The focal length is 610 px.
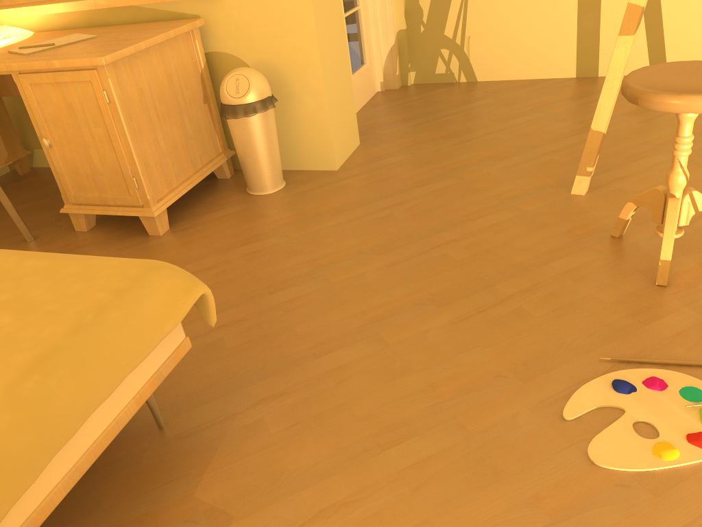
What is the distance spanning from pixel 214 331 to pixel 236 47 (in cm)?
143

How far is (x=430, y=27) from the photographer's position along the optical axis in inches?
147

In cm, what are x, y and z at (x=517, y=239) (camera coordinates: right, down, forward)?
(57, -8, 209)

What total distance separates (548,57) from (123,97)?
2.49 m

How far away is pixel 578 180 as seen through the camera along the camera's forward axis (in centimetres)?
230

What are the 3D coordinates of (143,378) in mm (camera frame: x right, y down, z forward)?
(-463, 256, 1357)

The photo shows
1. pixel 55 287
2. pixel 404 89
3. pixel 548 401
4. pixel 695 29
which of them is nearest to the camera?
pixel 55 287

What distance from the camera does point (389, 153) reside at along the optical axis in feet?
9.67

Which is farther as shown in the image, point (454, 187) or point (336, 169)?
point (336, 169)

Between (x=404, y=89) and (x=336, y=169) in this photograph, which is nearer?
(x=336, y=169)

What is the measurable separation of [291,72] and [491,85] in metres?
1.54

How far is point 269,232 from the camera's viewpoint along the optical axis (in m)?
2.38

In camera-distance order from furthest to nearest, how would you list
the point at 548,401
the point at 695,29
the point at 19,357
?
the point at 695,29 > the point at 548,401 > the point at 19,357

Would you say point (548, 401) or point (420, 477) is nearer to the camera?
point (420, 477)

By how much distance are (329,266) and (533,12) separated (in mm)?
2303

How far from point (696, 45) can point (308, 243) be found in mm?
2555

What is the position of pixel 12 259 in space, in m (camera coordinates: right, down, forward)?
(-0.83, -0.01, 1.49)

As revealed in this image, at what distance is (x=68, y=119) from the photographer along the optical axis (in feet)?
7.62

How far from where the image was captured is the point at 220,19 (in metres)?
2.64

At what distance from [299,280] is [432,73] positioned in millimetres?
2323

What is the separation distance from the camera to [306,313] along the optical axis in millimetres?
1878

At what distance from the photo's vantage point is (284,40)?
2.60 metres

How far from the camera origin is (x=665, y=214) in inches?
72.0
